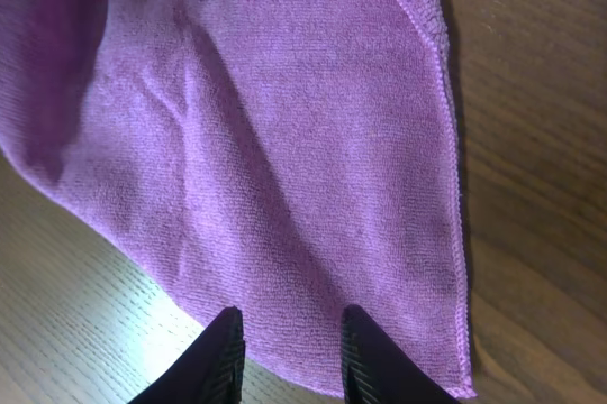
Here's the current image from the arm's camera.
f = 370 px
How far to the side of the end effector does the cloth at pixel (x=229, y=127) lie in meters? Tell me briefly.
Roughly 0.032 m left for the cloth at pixel (x=229, y=127).

Tool tip moves 0.06 m along its heading. Still short of the cloth at pixel (x=229, y=127) afterwards? Yes or no?
yes

Gripper vs the cloth at pixel (x=229, y=127) in the camera picture: move up or move down to point straight at it? Tell me briefly.
Direction: up.

